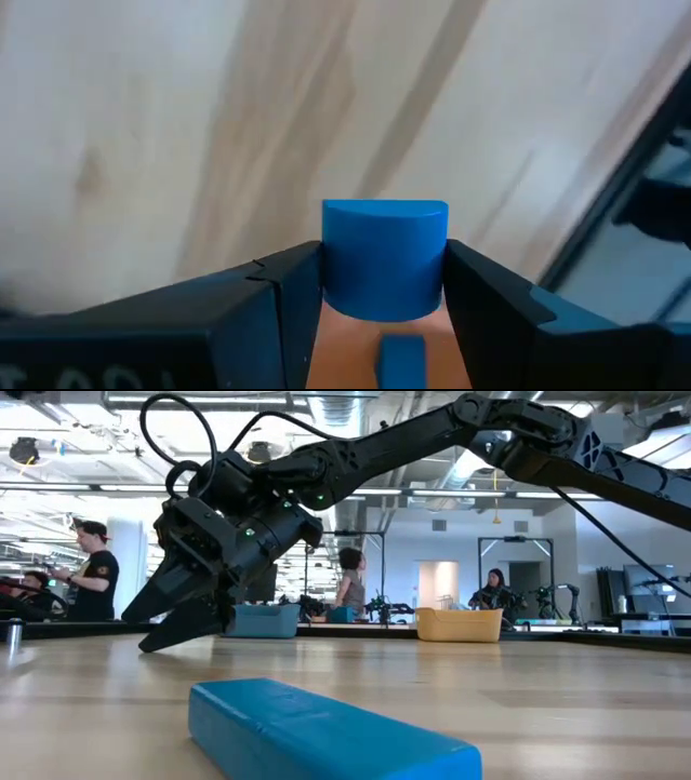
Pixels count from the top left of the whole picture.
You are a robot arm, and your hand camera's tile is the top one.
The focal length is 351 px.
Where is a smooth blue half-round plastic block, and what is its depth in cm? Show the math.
Location: (385, 257)
Edge pixels: (324, 260), (442, 260)
Span in the image = 442 - 324 = 118 px
Physical span ~ 3.3 cm
Depth = focal length * physical span / span in the image = 351 * 3.3 / 118 = 9.8 cm
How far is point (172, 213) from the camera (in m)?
0.19
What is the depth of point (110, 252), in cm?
19.5
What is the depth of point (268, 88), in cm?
17.8
